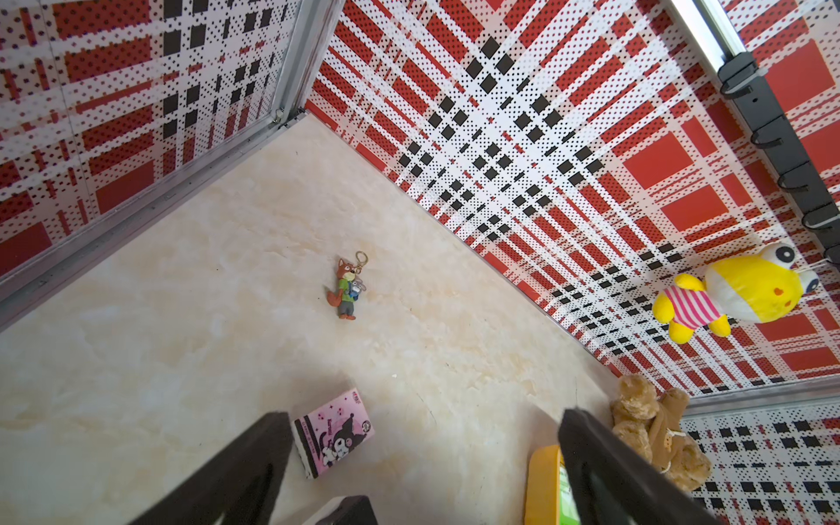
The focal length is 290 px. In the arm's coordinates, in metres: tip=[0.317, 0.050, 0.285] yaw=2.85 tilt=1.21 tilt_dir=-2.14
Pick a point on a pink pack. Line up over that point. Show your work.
Pink pack: pixel (330, 431)
Spot straight below the gripper: (247, 474)
Offset right in the image: about 0.061 m
Offset up in the image: about 0.035 m
Image right, in the arm's axes = (cos(yaw), sin(yaw)) = (cos(2.85), sin(2.85)) = (-0.958, 0.287)
Image up, in the arm's axes = (-sin(yaw), cos(yaw)) = (-0.287, -0.958)
Move = offset right * image right + offset up * image up = 0.061 * (-0.958, 0.287) + 0.035 * (-0.287, -0.958) = (-0.068, -0.016) m
Target = tip + move = (0.317, 0.050) + (-0.068, -0.016) = (0.249, 0.034) m
Distance to move = sqrt((-0.068)^2 + (-0.016)^2) = 0.070 m
Lined up to begin with (within 0.02 m)? 0.070 >= 0.02, so no
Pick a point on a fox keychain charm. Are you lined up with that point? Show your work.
Fox keychain charm: pixel (342, 299)
Spot straight below the gripper: (247, 474)
Offset right in the image: about 0.053 m
Offset up in the image: about 0.181 m
Image right, in the arm's axes = (cos(yaw), sin(yaw)) = (cos(2.85), sin(2.85)) = (-0.958, 0.287)
Image up, in the arm's axes = (-sin(yaw), cos(yaw)) = (-0.287, -0.958)
Move = offset right * image right + offset up * image up = 0.053 * (-0.958, 0.287) + 0.181 * (-0.287, -0.958) = (-0.103, -0.158) m
Target = tip + move = (0.317, 0.050) + (-0.103, -0.158) = (0.214, -0.108) m
Distance to move = sqrt((-0.103)^2 + (-0.158)^2) = 0.189 m
Lined up (within 0.02 m)? 0.189 >= 0.02, so no
